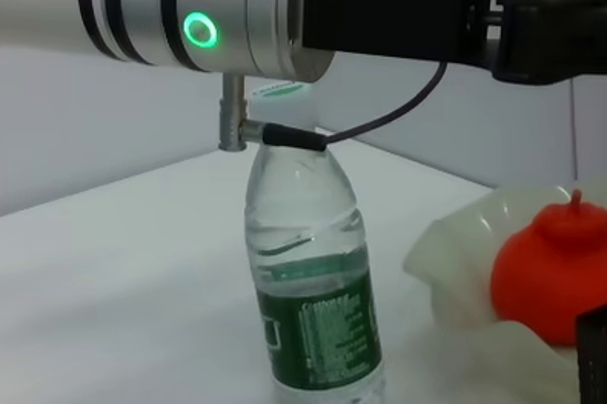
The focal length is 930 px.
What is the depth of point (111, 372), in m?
0.577
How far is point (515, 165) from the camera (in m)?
0.727
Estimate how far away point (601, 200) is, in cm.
59.5
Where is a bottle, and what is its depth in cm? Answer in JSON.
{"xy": [305, 228], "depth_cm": 44.1}
